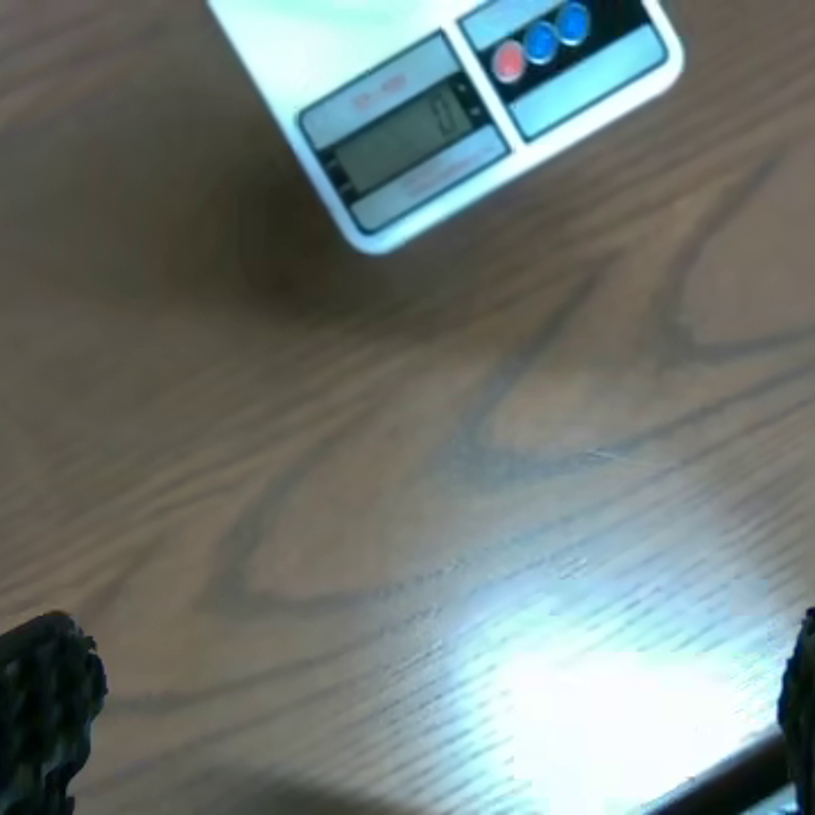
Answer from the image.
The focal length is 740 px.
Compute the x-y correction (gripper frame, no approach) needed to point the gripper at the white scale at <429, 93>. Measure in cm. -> 0.7 cm left / 5.6 cm up
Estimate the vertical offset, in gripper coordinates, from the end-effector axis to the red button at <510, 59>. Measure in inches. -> 2.7 in up
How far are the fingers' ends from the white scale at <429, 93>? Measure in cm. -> about 24.6 cm
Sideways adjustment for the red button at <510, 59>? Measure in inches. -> 1.0 in right
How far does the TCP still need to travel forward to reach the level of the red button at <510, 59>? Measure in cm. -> about 24.5 cm
